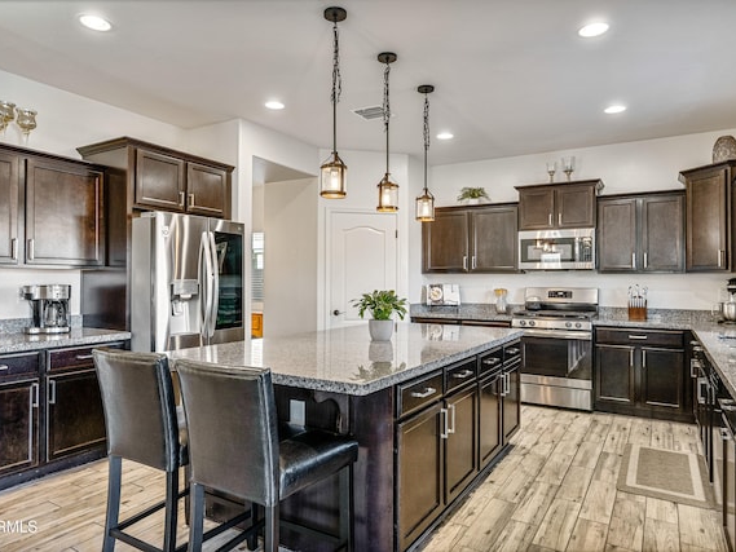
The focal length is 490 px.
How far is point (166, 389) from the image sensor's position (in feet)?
6.05

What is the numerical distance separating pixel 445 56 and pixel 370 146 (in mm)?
2317

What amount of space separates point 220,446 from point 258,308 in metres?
6.32

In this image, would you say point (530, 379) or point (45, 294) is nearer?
point (45, 294)

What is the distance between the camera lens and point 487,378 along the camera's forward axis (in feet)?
10.3

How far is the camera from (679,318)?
503cm

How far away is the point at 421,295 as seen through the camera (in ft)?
20.7

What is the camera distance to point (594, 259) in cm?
521

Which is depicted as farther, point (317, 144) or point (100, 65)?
point (317, 144)

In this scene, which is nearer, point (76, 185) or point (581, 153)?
point (76, 185)

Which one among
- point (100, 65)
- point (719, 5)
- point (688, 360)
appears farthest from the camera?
point (688, 360)

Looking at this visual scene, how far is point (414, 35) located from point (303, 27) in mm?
667

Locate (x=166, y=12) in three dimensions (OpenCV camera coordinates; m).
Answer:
(-1.11, -1.45, 2.67)

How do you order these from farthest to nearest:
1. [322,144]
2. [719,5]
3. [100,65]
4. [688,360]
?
[322,144], [688,360], [100,65], [719,5]

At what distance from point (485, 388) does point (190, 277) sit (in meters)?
2.35

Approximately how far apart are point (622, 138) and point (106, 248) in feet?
16.6

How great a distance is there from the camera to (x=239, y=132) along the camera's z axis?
4512mm

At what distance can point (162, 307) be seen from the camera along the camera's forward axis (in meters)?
3.59

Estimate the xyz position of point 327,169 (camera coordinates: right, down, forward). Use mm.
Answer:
(-231, -608, 2808)

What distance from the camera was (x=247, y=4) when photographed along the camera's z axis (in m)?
2.60

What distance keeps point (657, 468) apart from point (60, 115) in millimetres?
5162

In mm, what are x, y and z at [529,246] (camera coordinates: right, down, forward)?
(1810, -334, 5534)

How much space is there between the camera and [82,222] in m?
3.64
